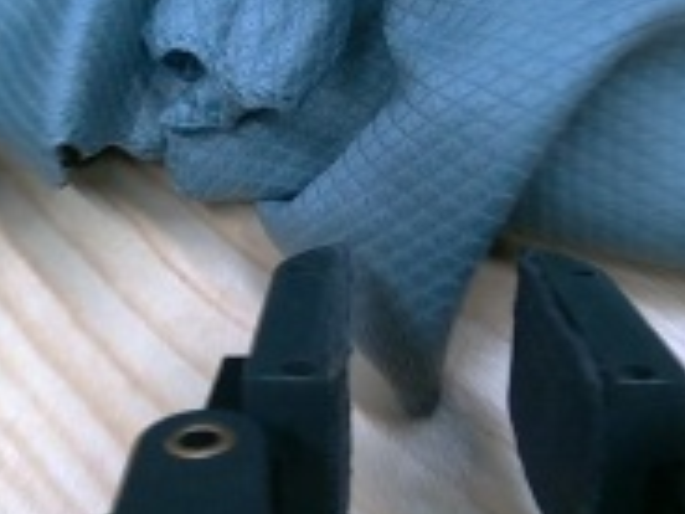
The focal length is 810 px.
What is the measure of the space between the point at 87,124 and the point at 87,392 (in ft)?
0.139

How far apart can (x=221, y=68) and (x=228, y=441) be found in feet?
0.255

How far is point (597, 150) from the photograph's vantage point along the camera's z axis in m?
0.115

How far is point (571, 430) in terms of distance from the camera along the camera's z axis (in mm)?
77

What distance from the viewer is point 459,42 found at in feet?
0.302

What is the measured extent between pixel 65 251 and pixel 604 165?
89 mm

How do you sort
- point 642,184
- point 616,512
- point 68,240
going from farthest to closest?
point 68,240 > point 642,184 > point 616,512

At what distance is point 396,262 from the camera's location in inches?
3.79

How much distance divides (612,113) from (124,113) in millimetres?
78

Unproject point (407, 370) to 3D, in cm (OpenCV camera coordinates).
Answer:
(0.9, 1.6, 11.5)

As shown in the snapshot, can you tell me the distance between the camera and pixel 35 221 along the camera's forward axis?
143 millimetres

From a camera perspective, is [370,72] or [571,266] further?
[370,72]

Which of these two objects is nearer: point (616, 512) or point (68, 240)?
point (616, 512)

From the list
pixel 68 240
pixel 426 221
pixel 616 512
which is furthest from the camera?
pixel 68 240

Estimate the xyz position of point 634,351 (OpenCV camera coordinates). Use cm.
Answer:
(2.7, 0.9, 7.5)

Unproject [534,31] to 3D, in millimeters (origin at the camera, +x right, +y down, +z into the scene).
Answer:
(21, -25, 90)

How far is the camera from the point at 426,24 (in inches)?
3.77

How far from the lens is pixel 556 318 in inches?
3.29

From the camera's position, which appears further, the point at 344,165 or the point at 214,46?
the point at 214,46

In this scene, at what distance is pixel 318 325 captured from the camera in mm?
79

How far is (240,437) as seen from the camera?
0.222 feet

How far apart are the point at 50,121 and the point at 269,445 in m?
0.081

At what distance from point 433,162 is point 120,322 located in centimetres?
6.5
